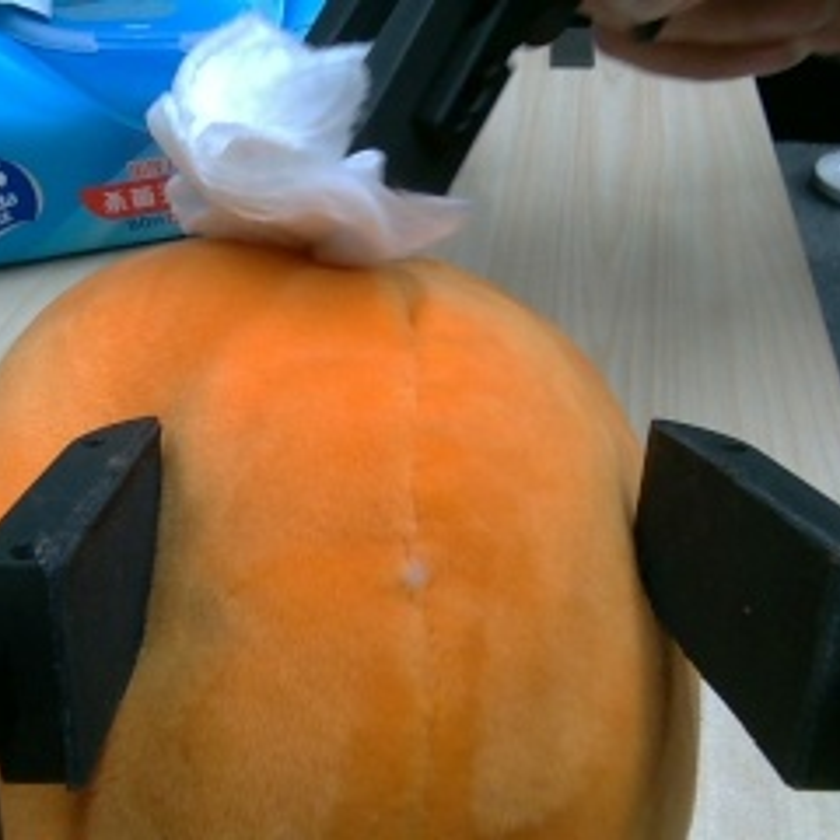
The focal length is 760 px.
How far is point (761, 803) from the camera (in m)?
0.146
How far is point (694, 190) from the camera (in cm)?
29.4
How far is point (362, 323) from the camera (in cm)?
9.6
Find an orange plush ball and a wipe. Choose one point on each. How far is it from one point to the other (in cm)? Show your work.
Orange plush ball: pixel (414, 677), depth ≈ 7.4 cm
Wipe: pixel (257, 113), depth ≈ 10.7 cm
Difference across the image ≈ 7.1 cm
Depth difference = 10.7 − 7.4 = 3.3 cm
Total distance = √(difference across the image² + depth difference²) = √(7.1² + 3.3²) = 7.8 cm
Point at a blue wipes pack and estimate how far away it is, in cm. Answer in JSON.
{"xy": [5, 92], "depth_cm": 24.5}
